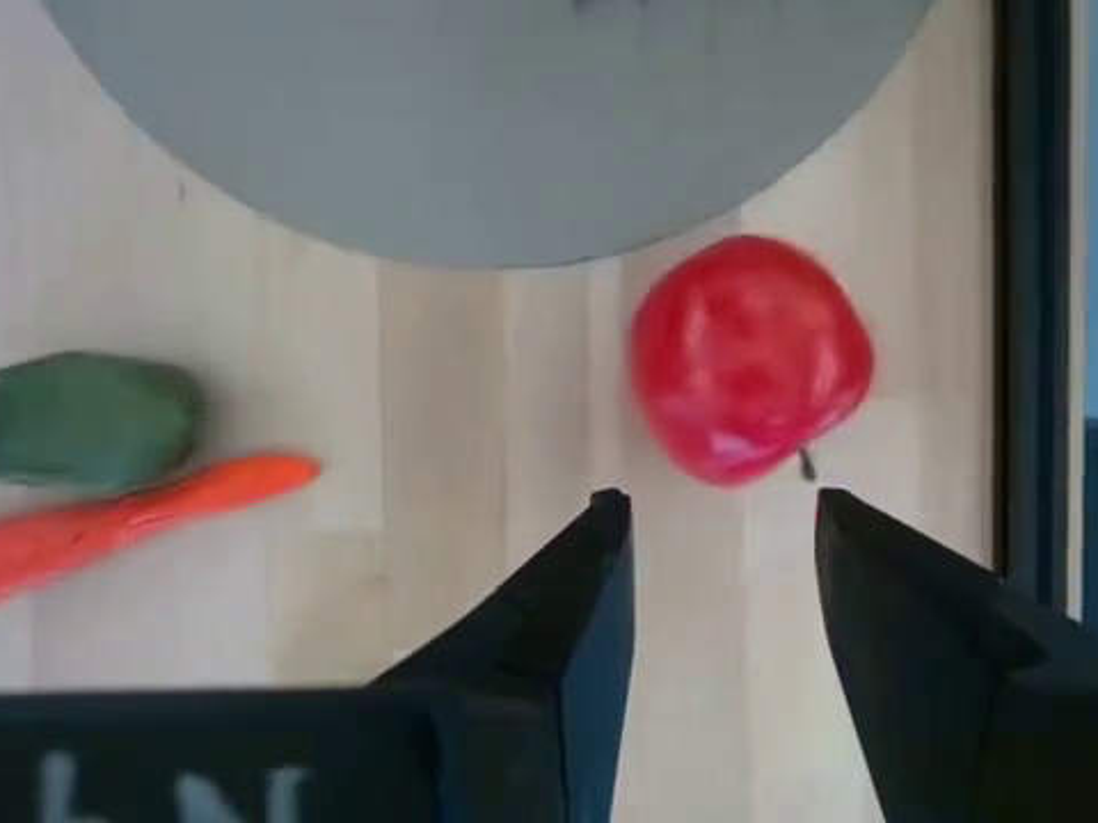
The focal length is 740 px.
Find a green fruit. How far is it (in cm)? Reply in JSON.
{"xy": [83, 421], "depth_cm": 23.6}
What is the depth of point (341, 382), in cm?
27.8
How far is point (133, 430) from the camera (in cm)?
23.8
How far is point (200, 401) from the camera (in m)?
0.256
